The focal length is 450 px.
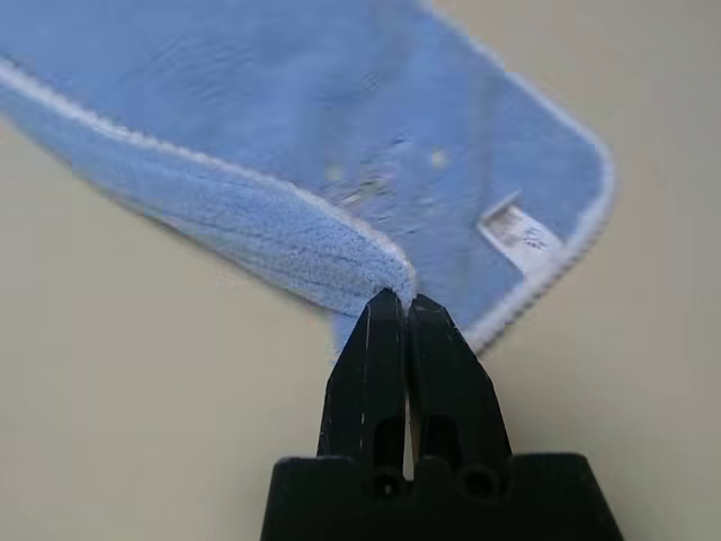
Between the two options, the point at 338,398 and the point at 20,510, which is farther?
the point at 20,510

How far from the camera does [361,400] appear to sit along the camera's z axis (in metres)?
0.085

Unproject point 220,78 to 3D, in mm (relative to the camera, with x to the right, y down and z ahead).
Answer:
(-56, -83, 185)

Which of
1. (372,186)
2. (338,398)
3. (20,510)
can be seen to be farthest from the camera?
(372,186)

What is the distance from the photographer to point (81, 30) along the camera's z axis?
0.189m

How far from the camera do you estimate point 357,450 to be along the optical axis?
0.075 meters

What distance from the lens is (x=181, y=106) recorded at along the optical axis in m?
0.178

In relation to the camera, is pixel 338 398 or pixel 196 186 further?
pixel 196 186

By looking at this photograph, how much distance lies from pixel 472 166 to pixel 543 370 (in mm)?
86

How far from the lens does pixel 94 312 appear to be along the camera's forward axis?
0.152 meters

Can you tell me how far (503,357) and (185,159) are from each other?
13.9cm

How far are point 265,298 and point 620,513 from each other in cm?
14.1

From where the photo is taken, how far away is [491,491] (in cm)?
6.4

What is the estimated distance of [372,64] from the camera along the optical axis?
199mm

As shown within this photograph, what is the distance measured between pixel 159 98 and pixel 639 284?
0.217 meters

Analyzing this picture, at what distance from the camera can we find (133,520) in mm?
126

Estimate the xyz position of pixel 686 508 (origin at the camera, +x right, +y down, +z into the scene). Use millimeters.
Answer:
(113, 80, 148)

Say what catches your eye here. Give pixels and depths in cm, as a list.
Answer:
- small white label [517,233]: 18.1 cm
